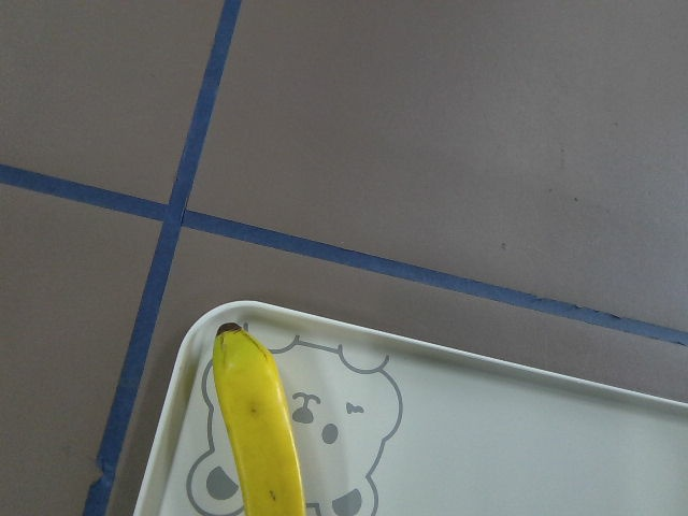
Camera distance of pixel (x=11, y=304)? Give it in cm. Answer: 24.9 cm.
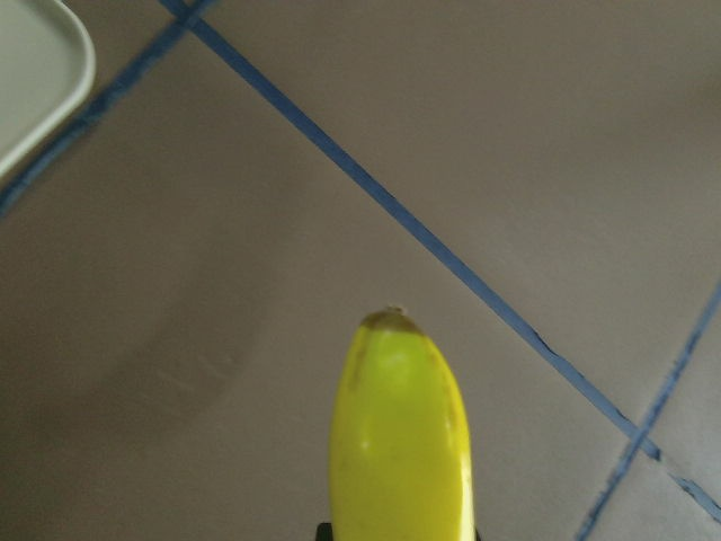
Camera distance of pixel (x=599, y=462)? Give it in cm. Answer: 37.0 cm.
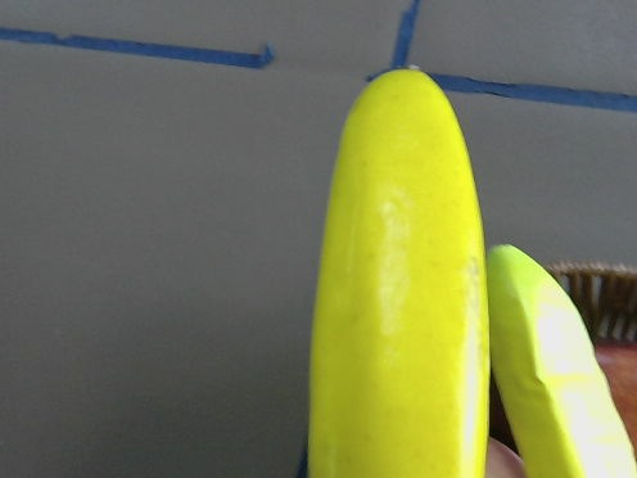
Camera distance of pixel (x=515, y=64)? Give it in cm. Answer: 35.1 cm.
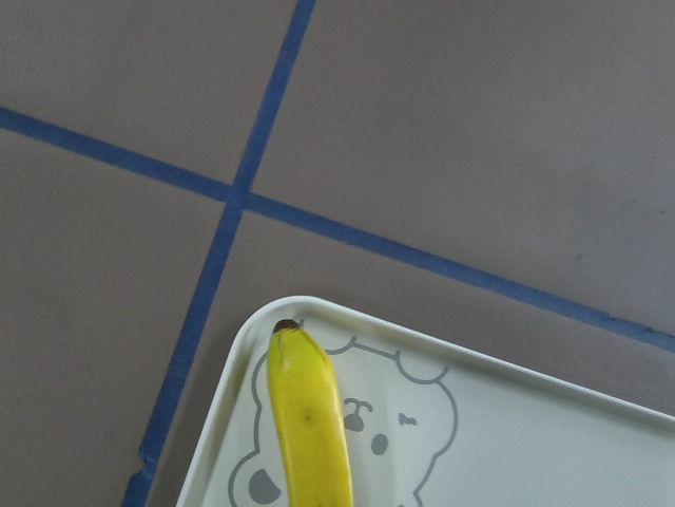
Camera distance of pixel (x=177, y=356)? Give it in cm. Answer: 23.9 cm.
